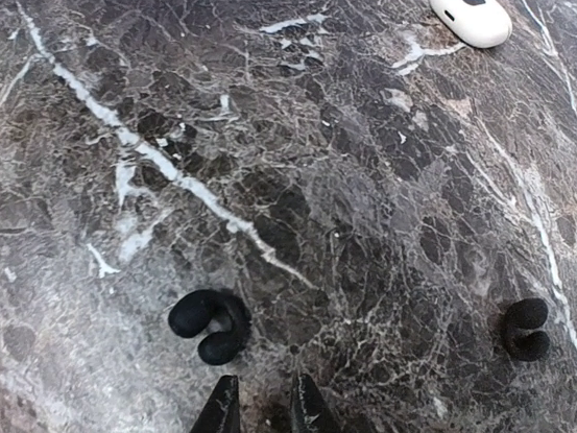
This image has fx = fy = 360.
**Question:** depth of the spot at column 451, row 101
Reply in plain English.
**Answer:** The spot at column 451, row 101 has a depth from the camera of 0.165 m.

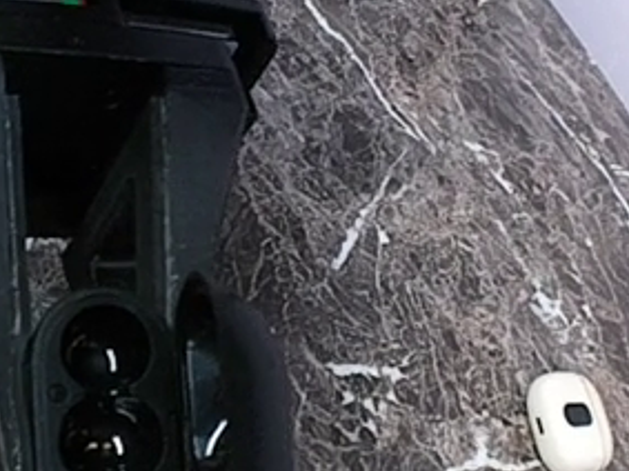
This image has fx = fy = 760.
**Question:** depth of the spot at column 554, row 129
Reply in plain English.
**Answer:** The spot at column 554, row 129 has a depth from the camera of 0.553 m.

